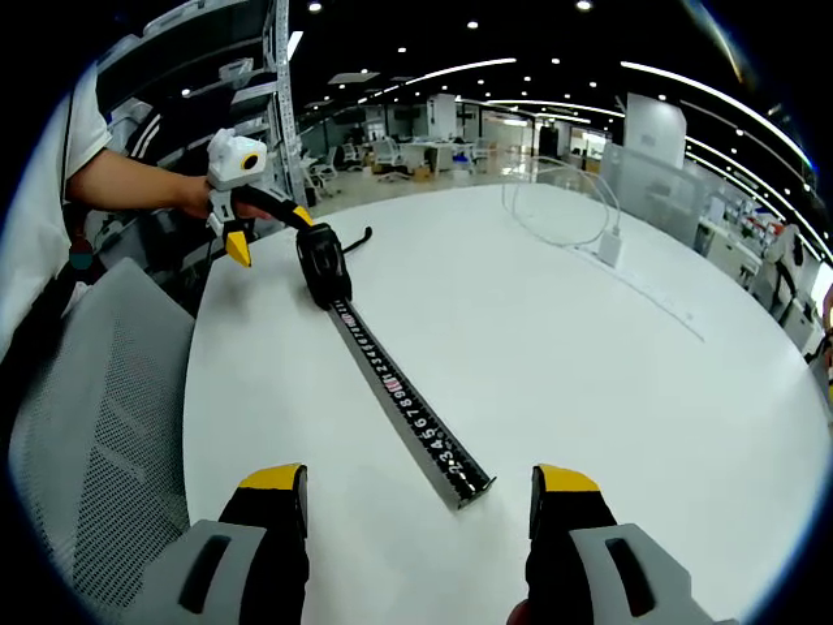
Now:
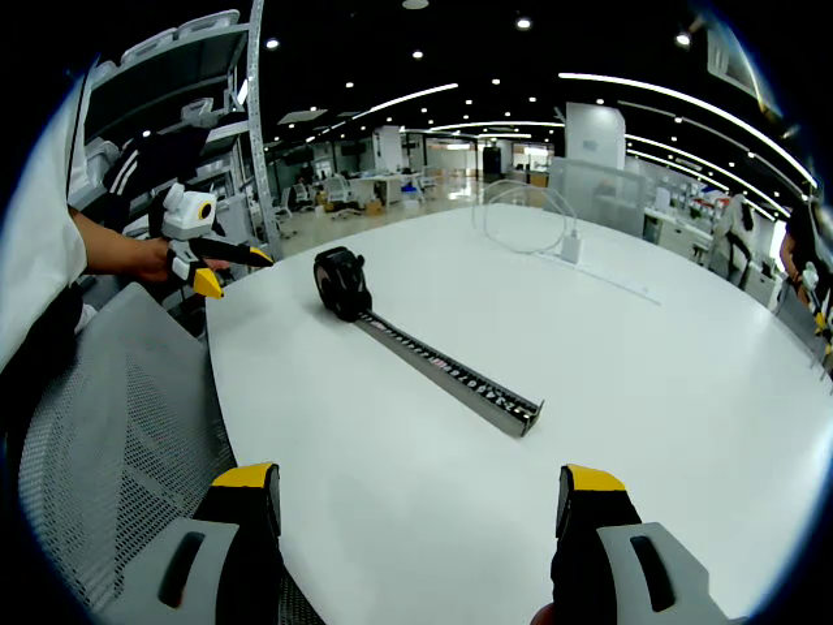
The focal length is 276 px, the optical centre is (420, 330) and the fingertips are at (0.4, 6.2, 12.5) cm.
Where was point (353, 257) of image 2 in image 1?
[333, 237]
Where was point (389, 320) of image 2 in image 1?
[362, 314]
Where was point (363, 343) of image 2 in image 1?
[328, 338]
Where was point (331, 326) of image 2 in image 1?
[305, 312]
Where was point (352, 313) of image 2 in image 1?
[325, 301]
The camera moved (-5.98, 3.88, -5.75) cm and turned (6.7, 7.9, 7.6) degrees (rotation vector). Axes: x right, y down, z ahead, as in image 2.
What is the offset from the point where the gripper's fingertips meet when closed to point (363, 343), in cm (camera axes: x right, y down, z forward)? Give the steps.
Match in image 1: (328, 338)
Lens distortion: small
Corrected for the turn = (328, 338) rotated by (-6.7, -7.9, -7.6) degrees = (286, 388)
Disparity in x = 286 - 363 = -77 px
Pixels from centre = 286 - 420 = -134 px
Depth = (focal length · move right - pixels from centre · move ahead) / disparity = (276 · (-5.98) - (-134) · (-5.75)) / (-77) = (-1650.48 - 770.5) / (-77) = -2420.98 / (-77) = 31.4 cm
Right of the camera = (x - centre x) · depth / focal length = (363 - 420) · 31.4 / 276 = -6.5 cm
Down from the camera = (y - centre y) · depth / focal length = (343 - 330) · 31.4 / 276 = 1.5 cm
From the fingertips = (right, down, depth) - fingertips = (-6.5, 1.5, 31.4) - (0.4, 6.2, 12.5) = (-6.9, -4.7, 18.9) cm
Between the fingers? no
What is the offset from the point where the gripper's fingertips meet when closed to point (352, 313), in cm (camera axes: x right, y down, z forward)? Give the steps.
Match in image 1: (325, 301)
Lens distortion: small
Corrected for the turn = (325, 301) rotated by (-6.7, -7.9, -7.6) degrees = (279, 349)
Disparity in x = 279 - 352 = -73 px
Pixels from centre = 279 - 420 = -141 px
Depth = (focal length · move right - pixels from centre · move ahead) / disparity = (276 · (-5.98) - (-141) · (-5.75)) / (-73) = (-1650.48 - 810.75) / (-73) = -2461.23 / (-73) = 33.7 cm
Right of the camera ≈ -8.5 cm
Down from the camera ≈ -2.2 cm
From the fingertips = (right, down, depth) - fingertips = (-8.5, -2.2, 33.7) - (0.4, 6.2, 12.5) = (-8.9, -8.4, 21.2) cm
Between the fingers? no
